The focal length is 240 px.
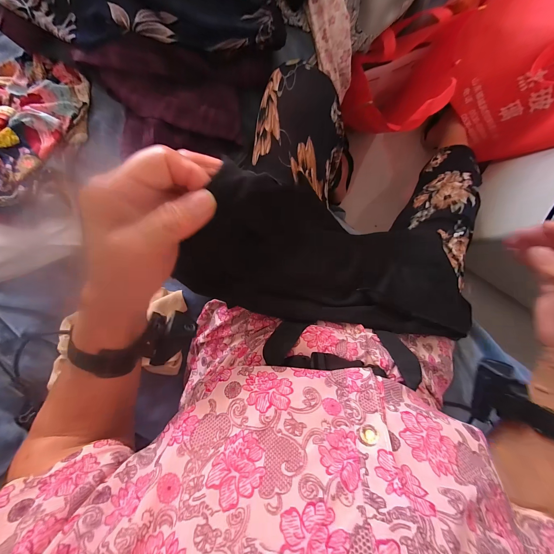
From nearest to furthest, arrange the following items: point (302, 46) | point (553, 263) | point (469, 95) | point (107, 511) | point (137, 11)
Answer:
point (107, 511) < point (553, 263) < point (137, 11) < point (302, 46) < point (469, 95)

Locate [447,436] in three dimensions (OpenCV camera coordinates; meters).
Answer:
(0.127, 0.119, 0.182)

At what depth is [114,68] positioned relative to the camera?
12.16 inches

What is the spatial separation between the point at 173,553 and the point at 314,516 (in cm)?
7.5

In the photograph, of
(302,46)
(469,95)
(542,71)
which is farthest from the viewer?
(469,95)

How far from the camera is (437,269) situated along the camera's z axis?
391mm

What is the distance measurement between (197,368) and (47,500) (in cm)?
18.9

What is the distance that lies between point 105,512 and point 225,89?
45.3cm

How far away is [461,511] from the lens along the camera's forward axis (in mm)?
138

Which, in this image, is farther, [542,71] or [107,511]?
[542,71]

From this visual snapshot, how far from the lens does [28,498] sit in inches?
7.12

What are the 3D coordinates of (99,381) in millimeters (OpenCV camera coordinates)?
(-167, 99, 230)

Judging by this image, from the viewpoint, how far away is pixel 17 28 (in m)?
0.320

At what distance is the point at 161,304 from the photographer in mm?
345

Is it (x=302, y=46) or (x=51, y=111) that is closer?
(x=51, y=111)

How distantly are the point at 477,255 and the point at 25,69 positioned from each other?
1076 mm

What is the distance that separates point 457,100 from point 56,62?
0.852 m

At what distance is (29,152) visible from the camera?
12.75 inches

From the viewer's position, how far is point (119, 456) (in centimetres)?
21.1

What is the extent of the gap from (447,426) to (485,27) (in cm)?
88.0

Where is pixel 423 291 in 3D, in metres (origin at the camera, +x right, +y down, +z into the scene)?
(0.224, 0.022, 0.374)

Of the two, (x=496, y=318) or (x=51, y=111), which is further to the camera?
(x=496, y=318)

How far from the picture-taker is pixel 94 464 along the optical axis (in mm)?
205
